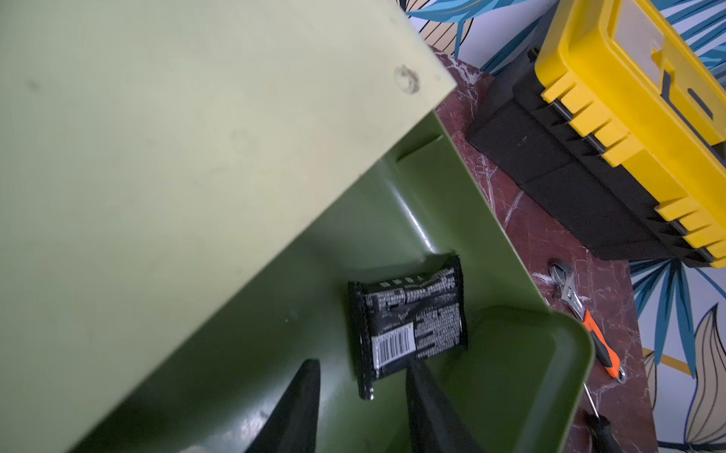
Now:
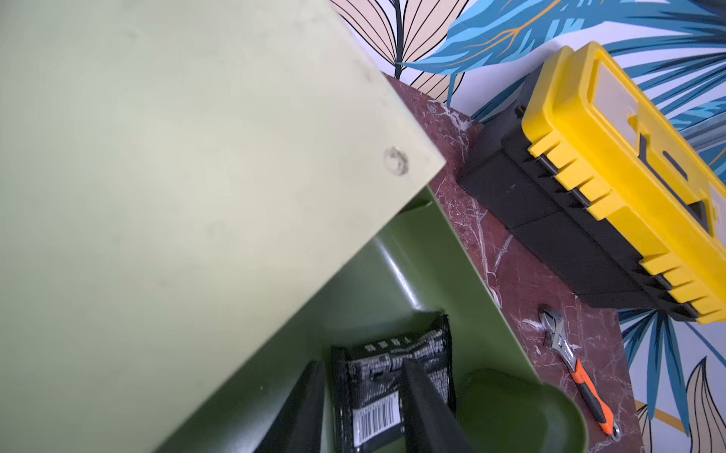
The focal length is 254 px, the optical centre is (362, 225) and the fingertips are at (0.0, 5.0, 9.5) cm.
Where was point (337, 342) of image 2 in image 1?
[354, 279]
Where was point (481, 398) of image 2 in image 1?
[491, 331]
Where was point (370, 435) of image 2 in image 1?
[388, 360]
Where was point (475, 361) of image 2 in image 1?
[486, 299]
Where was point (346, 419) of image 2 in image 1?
[366, 346]
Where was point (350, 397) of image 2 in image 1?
[369, 326]
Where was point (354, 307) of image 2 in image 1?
[369, 249]
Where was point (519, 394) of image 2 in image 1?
[528, 324]
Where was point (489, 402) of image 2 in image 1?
[499, 334]
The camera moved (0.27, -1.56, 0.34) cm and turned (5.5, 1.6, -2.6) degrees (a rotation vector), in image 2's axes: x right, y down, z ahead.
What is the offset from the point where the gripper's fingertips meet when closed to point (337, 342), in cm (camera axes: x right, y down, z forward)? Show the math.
In image 1: (354, 279)
Lens distortion: small, but non-square pixels can throw off triangulation
Depth ~ 13.0 cm
Right of the camera ~ -1.3 cm
Down from the camera ~ 5.6 cm
From the fingertips = (right, down, depth) - fingertips = (-1.3, 5.6, 13.0) - (0.0, 5.0, 9.5) = (-1.3, 0.6, 3.5) cm
Would the fingertips close on that exact spot? no
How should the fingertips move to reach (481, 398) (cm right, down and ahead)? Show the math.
In image 1: (491, 331)
Lens distortion: small, but non-square pixels can throw off triangulation
Depth ~ 14.6 cm
Right of the camera ~ 6.9 cm
Down from the camera ~ 9.3 cm
From the fingertips = (right, down, depth) - fingertips = (6.9, 9.3, 14.6) - (0.0, 5.0, 9.5) = (6.9, 4.3, 5.1) cm
Would the fingertips close on that exact spot? no
